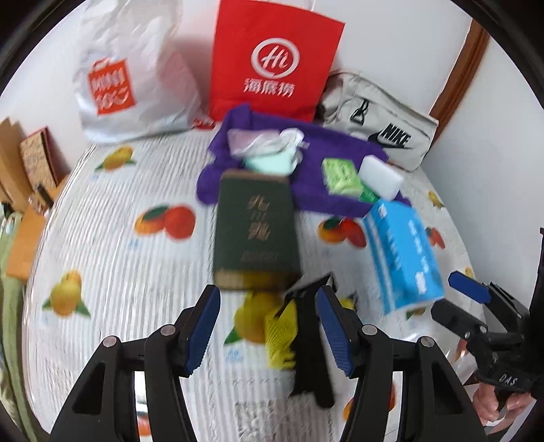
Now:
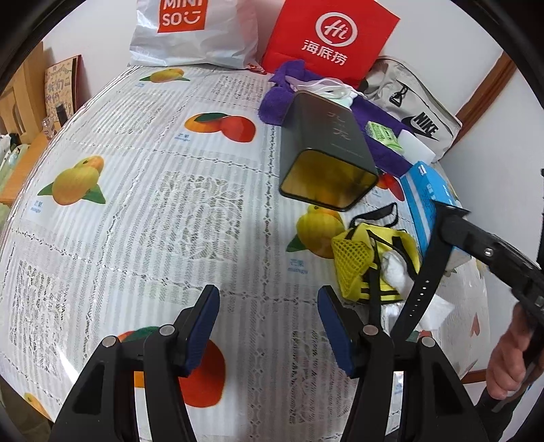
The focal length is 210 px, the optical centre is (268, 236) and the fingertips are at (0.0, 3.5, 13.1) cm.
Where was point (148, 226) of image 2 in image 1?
[123, 335]
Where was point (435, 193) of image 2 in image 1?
[395, 241]
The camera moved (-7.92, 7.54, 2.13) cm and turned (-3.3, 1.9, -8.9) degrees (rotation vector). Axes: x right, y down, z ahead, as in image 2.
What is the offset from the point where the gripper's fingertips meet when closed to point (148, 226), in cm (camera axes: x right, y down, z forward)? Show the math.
Match in image 1: (123, 335)
Lens distortion: too large to triangulate
Estimated depth: about 13.9 cm
Right of the camera: about -9.0 cm
Down from the camera: about -0.7 cm
Offset = (right, down, depth) - fingertips = (-9.0, -0.7, 13.9) - (0.0, 3.5, 13.1) = (-9.0, -4.2, 0.8) cm
Would the fingertips close on that exact spot? no
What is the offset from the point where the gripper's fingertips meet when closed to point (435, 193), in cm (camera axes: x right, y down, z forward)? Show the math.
Match in image 1: (395, 241)
Lens distortion: too large to triangulate
Estimated depth: about 21.8 cm
Right of the camera: about 23.2 cm
Down from the camera: about -5.9 cm
Offset = (right, down, depth) - fingertips = (23.2, -5.9, 21.8) - (0.0, 3.5, 13.1) = (23.2, -9.4, 8.7) cm
Would the fingertips close on that exact spot? no
